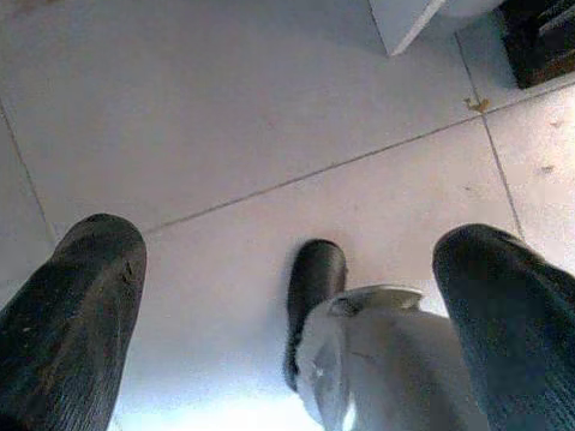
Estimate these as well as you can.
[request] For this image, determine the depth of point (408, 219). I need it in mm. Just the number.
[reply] 630
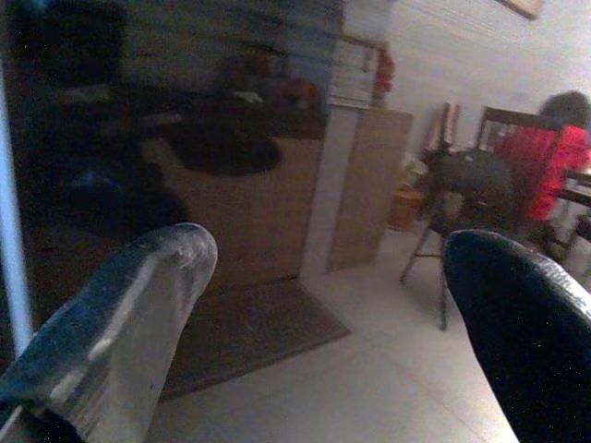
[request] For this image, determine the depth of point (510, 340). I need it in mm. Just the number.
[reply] 73
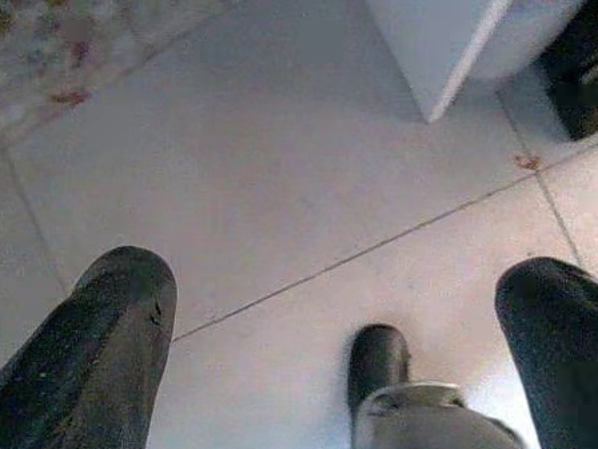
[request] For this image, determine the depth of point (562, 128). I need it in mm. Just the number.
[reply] 628
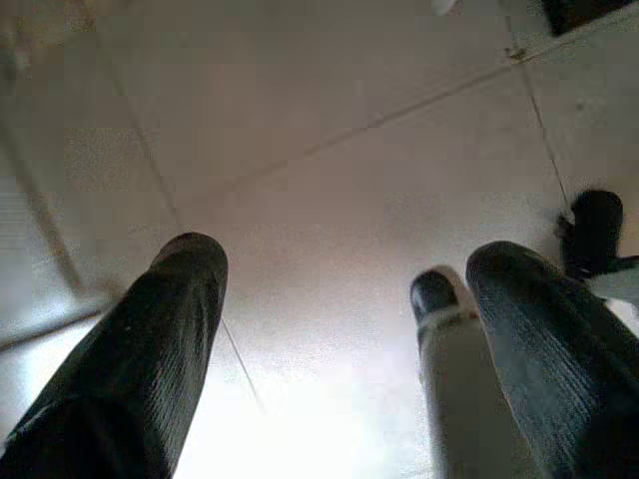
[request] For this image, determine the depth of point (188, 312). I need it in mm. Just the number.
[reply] 72
